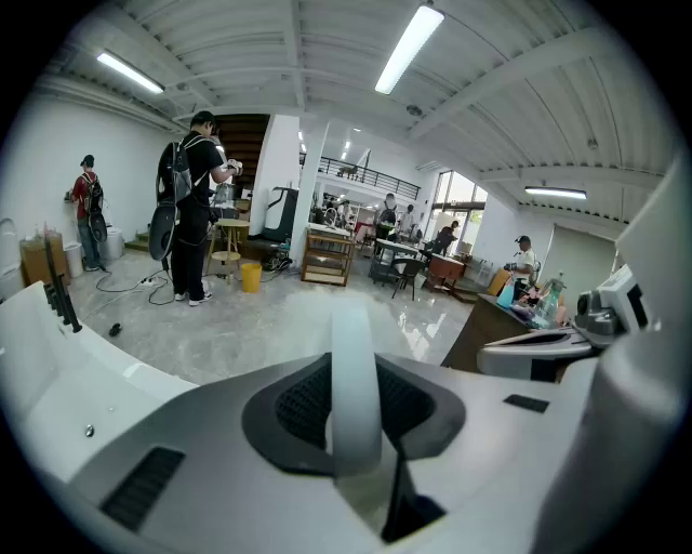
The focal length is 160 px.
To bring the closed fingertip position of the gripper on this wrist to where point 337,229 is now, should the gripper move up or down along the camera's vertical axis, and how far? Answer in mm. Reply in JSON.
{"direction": "up", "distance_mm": 828}

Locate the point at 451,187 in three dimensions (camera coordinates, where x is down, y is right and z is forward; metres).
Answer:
(-3.561, 4.179, 5.399)

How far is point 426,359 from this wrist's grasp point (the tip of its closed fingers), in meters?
1.579

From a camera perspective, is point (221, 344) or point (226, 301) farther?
point (226, 301)

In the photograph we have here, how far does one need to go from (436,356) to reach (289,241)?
2761 mm

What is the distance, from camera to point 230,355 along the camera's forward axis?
2.905 feet

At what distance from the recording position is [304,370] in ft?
0.250

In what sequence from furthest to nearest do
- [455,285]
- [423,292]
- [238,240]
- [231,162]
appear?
[455,285]
[423,292]
[238,240]
[231,162]

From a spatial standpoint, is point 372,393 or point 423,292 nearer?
point 372,393

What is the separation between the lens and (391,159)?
5705 millimetres

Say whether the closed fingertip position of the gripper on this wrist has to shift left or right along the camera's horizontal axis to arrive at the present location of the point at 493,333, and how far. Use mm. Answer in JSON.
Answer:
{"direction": "right", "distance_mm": 878}

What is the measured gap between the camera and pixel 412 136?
7.023ft

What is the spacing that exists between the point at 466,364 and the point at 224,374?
153.2 cm

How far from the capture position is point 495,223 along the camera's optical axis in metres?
3.585

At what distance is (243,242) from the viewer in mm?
2496

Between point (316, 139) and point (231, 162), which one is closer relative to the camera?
point (231, 162)

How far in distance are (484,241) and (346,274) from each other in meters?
4.492

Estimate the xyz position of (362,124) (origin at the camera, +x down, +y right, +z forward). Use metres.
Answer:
(-2.574, 0.273, 2.171)

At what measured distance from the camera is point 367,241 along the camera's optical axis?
4349 millimetres

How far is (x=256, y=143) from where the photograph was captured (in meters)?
2.673

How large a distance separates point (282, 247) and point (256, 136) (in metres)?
2.481

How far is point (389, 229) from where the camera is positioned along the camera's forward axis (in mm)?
3120

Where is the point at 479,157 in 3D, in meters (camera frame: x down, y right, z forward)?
(-2.239, 2.486, 2.139)

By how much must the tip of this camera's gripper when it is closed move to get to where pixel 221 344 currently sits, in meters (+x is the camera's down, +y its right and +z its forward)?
(0.422, -0.886, 0.823)

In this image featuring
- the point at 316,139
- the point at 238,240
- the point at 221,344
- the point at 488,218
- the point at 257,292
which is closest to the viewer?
the point at 221,344

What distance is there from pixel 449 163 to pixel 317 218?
9.341ft

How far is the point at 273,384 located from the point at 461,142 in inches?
143.42
